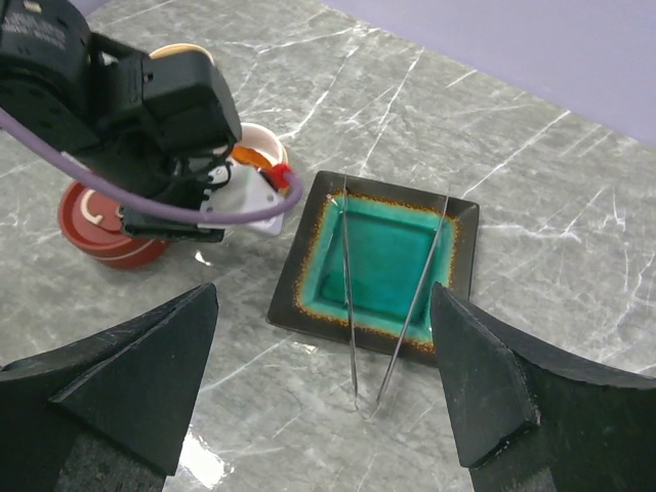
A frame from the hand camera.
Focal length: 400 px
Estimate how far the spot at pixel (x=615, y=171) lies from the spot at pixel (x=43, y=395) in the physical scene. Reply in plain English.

About 64.2cm.

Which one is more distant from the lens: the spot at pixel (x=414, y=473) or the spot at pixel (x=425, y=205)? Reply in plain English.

Farther: the spot at pixel (x=425, y=205)

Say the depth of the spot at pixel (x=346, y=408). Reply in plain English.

Roughly 41.3cm.

